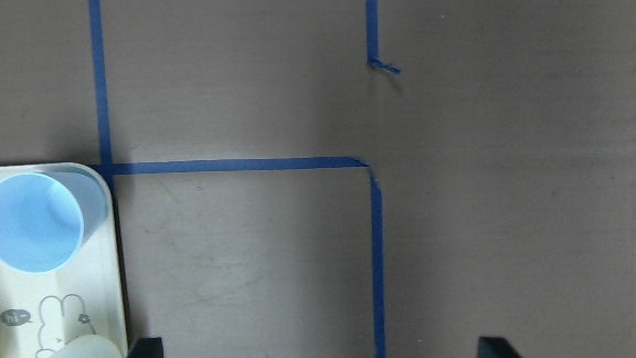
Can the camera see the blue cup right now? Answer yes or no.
Yes
